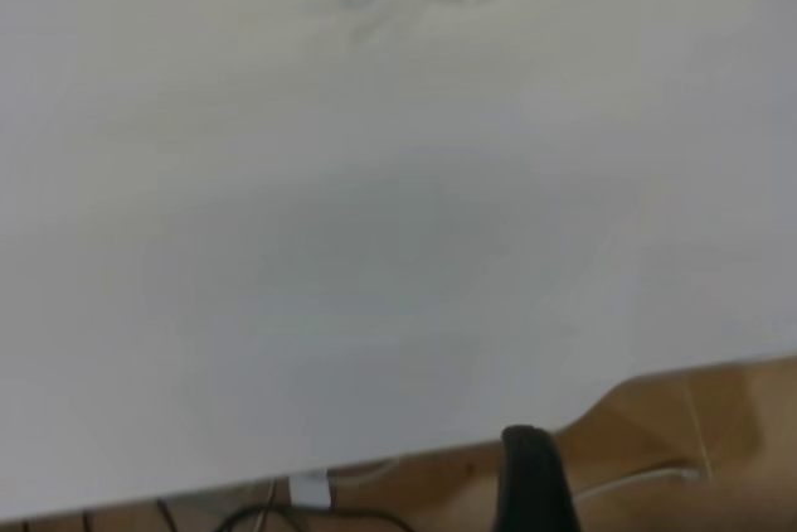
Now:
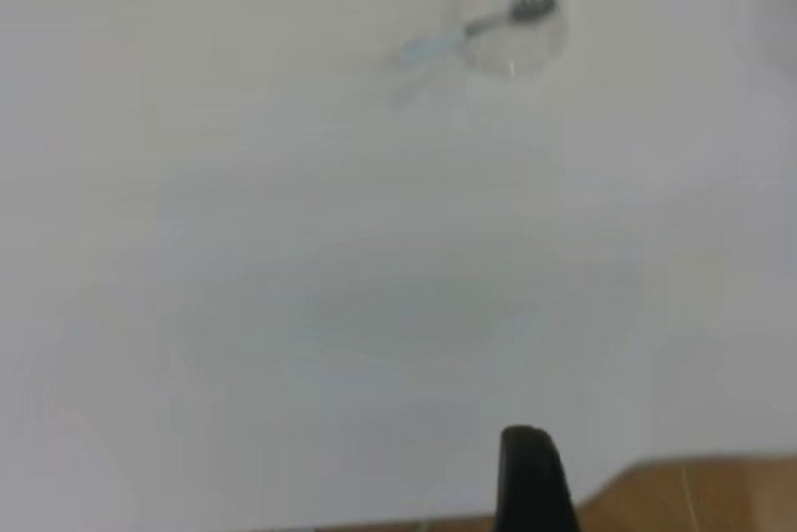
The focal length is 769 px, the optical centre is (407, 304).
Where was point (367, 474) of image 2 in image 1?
[360, 419]
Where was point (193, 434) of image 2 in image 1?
[185, 394]
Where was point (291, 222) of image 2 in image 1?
[259, 168]
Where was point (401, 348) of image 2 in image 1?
[383, 291]
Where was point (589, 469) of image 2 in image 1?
[577, 395]
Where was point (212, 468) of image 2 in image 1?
[208, 426]
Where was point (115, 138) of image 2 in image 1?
[66, 92]
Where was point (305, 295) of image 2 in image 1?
[281, 244]
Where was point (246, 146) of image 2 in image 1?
[203, 90]
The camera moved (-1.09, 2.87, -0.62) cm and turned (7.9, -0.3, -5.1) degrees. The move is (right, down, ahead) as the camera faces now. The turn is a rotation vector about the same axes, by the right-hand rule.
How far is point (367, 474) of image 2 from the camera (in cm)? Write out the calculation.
Same point in image 1: (360, 419)
Lens distortion: small
With the camera's turn undone = (360, 419) rotated by (-7.9, 0.3, 5.1) degrees = (348, 526)
Parallax in y = 526 − 474 = 52 px
Pixels from centre = 526 − 304 = 222 px
Depth = (focal length × move down − pixels from centre × move ahead) ÷ parallax = (769 × 2.87 − 222 × (-0.62)) ÷ 52 = (2207.03 − (-137.64)) ÷ 52 = 2344.67 ÷ 52 = 45.1 cm
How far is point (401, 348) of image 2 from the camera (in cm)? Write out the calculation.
Same point in image 1: (383, 291)
Lens distortion: small
With the camera's turn undone = (383, 291) rotated by (-7.9, 0.3, 5.1) degrees = (383, 395)
Parallax in y = 395 − 348 = 47 px
Pixels from centre = 395 − 304 = 91 px
Depth = (focal length × move down − pixels from centre × move ahead) ÷ parallax = (769 × 2.87 − 91 × (-0.62)) ÷ 47 = (2207.03 − (-56.42)) ÷ 47 = 2263.45 ÷ 47 = 48.2 cm
